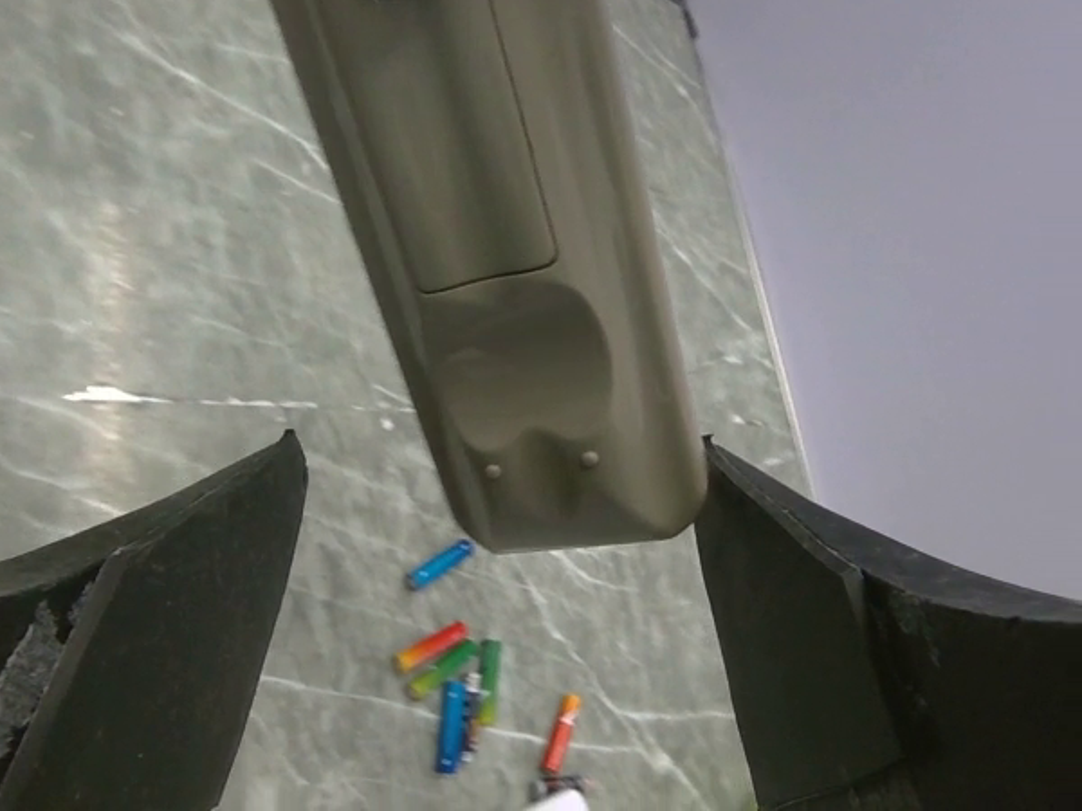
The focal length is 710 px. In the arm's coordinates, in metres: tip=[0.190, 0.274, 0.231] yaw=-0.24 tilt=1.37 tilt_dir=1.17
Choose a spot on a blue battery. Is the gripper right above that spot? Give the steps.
Blue battery: at (451, 738)
Spot straight below the gripper: (492, 462)
Gap right in the image ≈ 0.137 m, after correcting for the viewing angle (in raw pixels, the point is left of the landing spot)
Gap up in the image ≈ -0.062 m
Image right, in the arm's axes = (cos(yaw), sin(yaw)) = (cos(-0.24), sin(-0.24)) = (0.971, -0.238)
Image up, in the arm's axes = (-sin(yaw), cos(yaw)) = (0.238, 0.971)
Move = gap right × image right + gap up × image up = 0.137 × (0.971, -0.238) + (-0.062) × (0.238, 0.971) = (0.118, -0.093) m
Goal = tip + move = (0.190, 0.274) + (0.118, -0.093) = (0.308, 0.181) m
Distance to move = √(0.118² + (-0.093)²) = 0.150 m
Lined up (within 0.02 m)? 0.150 ≥ 0.02, so no
